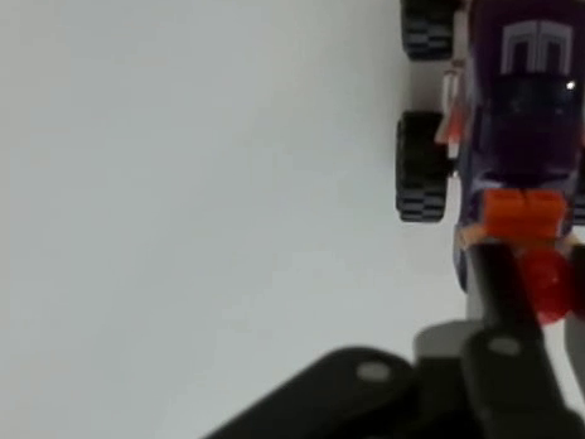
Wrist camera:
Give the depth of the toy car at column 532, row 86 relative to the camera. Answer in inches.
7.3 inches
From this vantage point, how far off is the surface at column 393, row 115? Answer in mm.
234 millimetres
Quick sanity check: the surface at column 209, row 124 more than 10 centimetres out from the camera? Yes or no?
yes
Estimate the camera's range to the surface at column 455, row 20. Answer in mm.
206 millimetres
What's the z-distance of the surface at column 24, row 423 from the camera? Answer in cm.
27.6 centimetres
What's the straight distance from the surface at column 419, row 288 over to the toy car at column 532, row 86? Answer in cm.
8.2 centimetres
